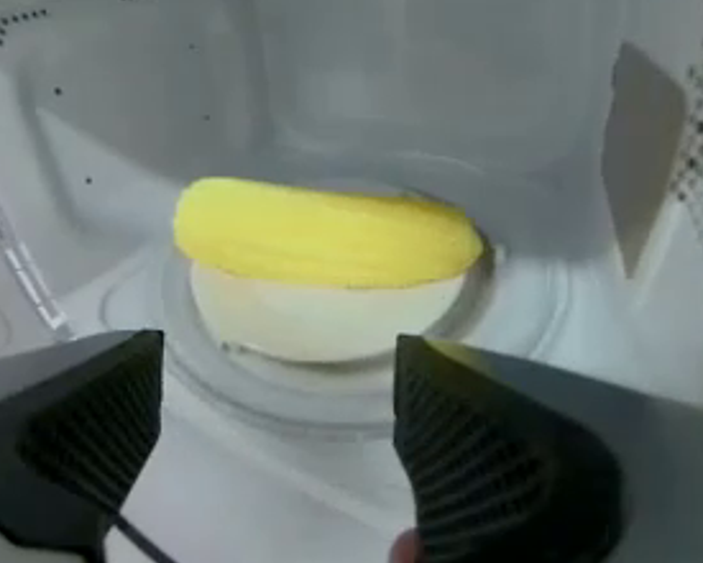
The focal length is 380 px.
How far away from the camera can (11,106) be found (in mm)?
136

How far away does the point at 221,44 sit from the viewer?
11.56 inches

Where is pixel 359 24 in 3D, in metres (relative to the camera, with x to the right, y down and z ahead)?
(0.014, -0.223, 0.291)

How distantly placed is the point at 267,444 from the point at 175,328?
7.3cm

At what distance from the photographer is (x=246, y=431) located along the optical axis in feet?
0.567

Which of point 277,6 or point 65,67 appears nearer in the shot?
point 65,67

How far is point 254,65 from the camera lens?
0.344m

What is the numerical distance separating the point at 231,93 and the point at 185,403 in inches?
11.24

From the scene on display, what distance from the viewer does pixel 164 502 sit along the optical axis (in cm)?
17.7

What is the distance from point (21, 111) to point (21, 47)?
35 millimetres

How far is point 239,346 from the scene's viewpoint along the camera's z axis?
18.7 cm

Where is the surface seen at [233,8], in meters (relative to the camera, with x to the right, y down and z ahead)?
(-0.107, -0.252, 0.289)

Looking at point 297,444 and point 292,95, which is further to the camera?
point 292,95

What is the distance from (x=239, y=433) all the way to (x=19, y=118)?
192 mm

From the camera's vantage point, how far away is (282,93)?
14.69 inches

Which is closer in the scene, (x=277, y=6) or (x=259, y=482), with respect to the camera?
(x=259, y=482)

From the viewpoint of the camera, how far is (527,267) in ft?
0.753

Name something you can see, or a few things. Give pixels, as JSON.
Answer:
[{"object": "white dish", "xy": [320, 323]}]
